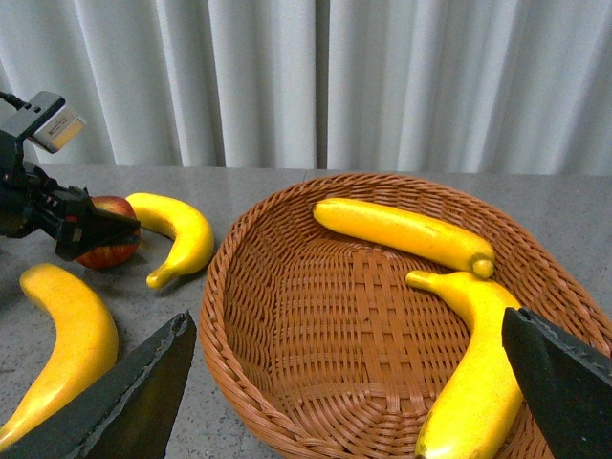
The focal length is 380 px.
the red apple L/R of the fingertips: left
finger alignment to the long banana at pixel [470, 418] (mm): right by 73, then down by 103
the apple basket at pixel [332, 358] distance to camera (mm): 273
distance from camera to the long banana at pixel [470, 418] (mm): 187
the red apple forward distance from tips along the tool axis (mm): 224
